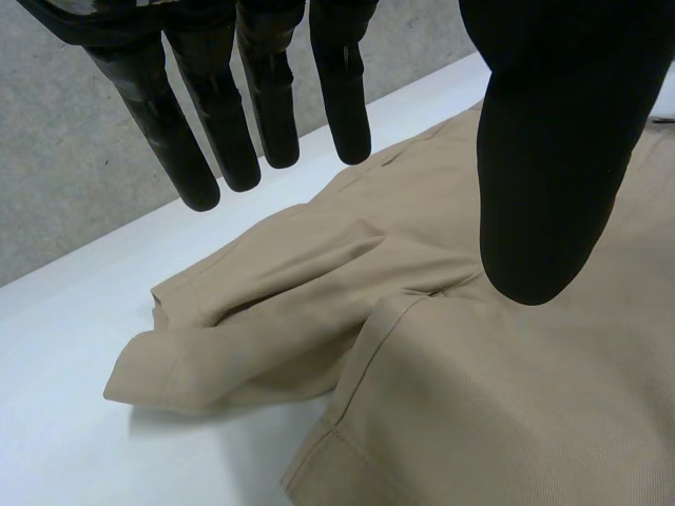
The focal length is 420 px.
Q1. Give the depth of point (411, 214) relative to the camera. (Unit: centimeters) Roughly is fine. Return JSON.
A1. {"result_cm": 32}

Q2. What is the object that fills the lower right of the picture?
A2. A tan fabric garment

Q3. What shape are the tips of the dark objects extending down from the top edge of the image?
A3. Rounded

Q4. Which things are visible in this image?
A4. A tan cloth garment, a white surface, a grey speckled background area and black gripper fingers are visible.

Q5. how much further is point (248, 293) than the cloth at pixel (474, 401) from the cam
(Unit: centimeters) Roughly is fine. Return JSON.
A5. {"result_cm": 12}

